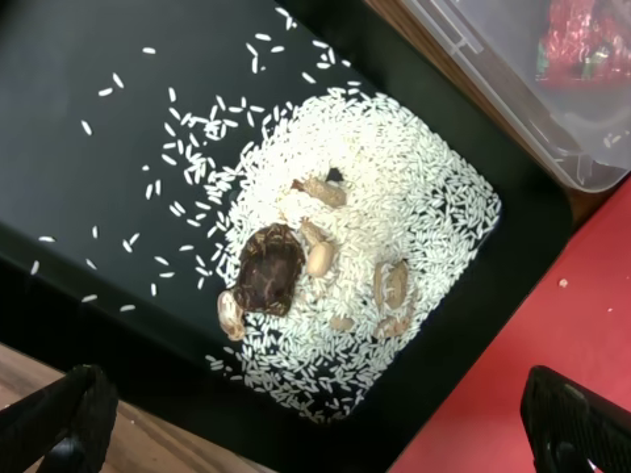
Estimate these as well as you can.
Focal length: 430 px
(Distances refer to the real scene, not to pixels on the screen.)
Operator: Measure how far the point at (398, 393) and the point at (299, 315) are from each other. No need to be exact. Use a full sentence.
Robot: In the real scene, the point at (398, 393) and the point at (299, 315) are separated by 7 centimetres, point to point.
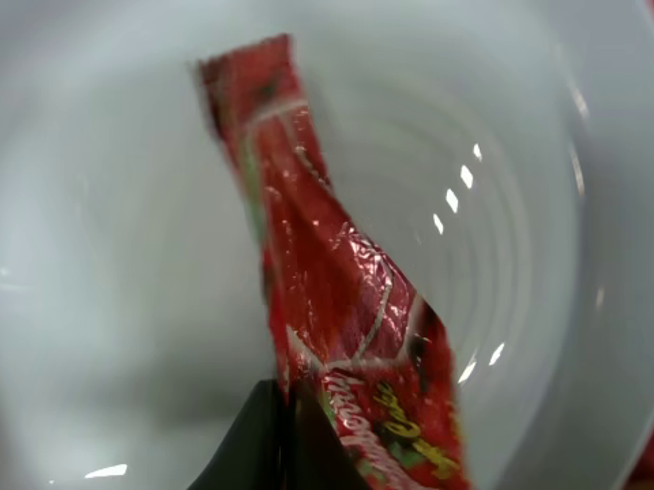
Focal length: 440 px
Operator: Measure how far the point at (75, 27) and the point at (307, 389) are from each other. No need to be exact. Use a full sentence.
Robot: In the real scene, the point at (75, 27) and the point at (307, 389) are separated by 8 centimetres, point to point.
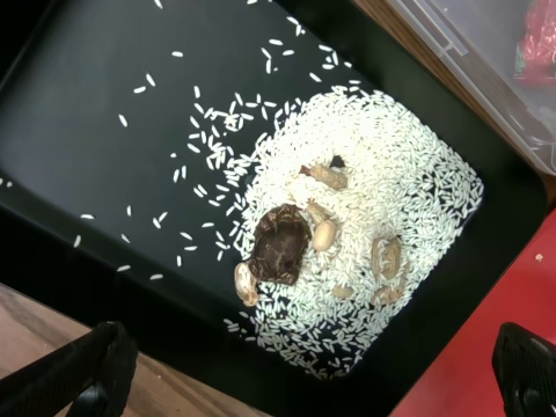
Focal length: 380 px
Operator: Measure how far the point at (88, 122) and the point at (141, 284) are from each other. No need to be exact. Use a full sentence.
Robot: In the real scene, the point at (88, 122) and the point at (141, 284) are separated by 9 centimetres, point to point.
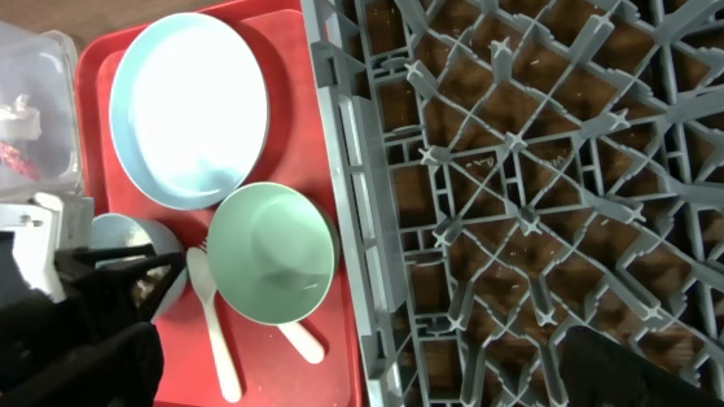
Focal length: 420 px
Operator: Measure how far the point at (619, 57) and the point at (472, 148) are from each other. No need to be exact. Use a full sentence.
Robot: In the real scene, the point at (619, 57) and the point at (472, 148) are separated by 12 centimetres, point to point.
